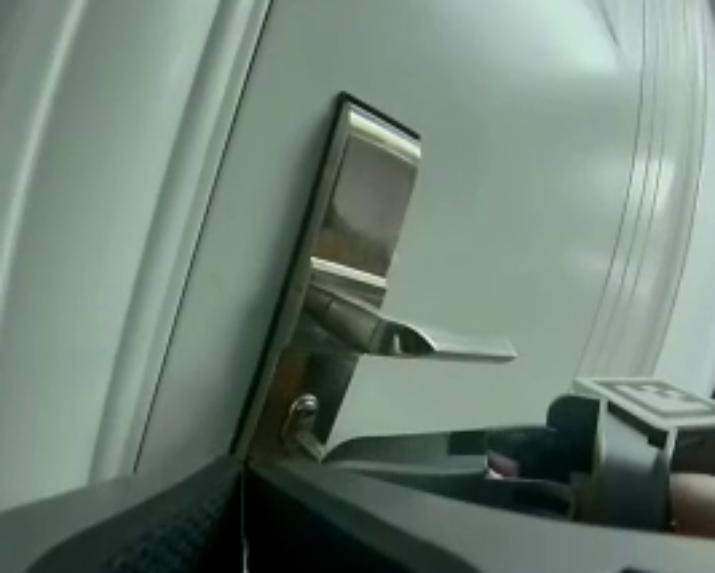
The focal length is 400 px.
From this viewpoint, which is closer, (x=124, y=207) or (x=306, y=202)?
(x=124, y=207)

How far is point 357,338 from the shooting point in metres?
0.233

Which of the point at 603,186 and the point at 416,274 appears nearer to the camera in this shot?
the point at 416,274

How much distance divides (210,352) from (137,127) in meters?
0.129

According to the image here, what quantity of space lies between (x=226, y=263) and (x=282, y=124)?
0.084 metres

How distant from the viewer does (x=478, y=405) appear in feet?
1.378

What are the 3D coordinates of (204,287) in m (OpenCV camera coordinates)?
(-0.081, 0.001, 0.206)

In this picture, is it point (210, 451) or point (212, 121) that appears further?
point (210, 451)

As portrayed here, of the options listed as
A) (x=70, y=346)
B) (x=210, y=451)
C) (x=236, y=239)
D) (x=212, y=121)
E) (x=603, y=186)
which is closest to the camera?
(x=70, y=346)

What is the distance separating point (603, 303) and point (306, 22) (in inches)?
22.31

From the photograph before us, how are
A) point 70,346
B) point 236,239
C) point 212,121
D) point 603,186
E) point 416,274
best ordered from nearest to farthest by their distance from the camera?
point 70,346
point 212,121
point 236,239
point 416,274
point 603,186

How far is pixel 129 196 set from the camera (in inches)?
6.27

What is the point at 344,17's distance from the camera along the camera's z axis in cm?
22.0

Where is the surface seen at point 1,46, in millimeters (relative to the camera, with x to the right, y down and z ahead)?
(-139, -101, 106)

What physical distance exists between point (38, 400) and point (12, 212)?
9.2 centimetres

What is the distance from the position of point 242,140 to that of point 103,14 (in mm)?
93

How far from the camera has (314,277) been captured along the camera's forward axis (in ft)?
0.783

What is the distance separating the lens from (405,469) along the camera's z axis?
0.576ft

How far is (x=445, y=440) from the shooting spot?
190mm

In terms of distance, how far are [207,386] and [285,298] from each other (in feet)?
0.230

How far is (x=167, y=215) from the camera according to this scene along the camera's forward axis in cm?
17.8

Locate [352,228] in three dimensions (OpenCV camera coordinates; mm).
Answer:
(-3, -35, 248)

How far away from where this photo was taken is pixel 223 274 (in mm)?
212
